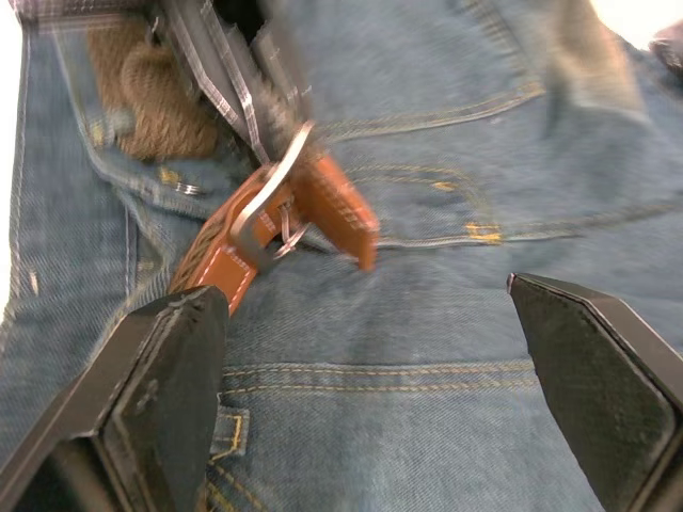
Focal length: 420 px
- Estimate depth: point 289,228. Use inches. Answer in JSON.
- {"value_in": 5.9}
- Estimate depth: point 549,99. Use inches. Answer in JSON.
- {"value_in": 10.8}
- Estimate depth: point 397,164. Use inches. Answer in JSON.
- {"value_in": 9.2}
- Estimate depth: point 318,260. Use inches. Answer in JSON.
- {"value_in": 7.3}
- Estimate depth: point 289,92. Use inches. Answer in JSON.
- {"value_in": 5.1}
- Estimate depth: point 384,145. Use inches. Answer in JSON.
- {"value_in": 9.4}
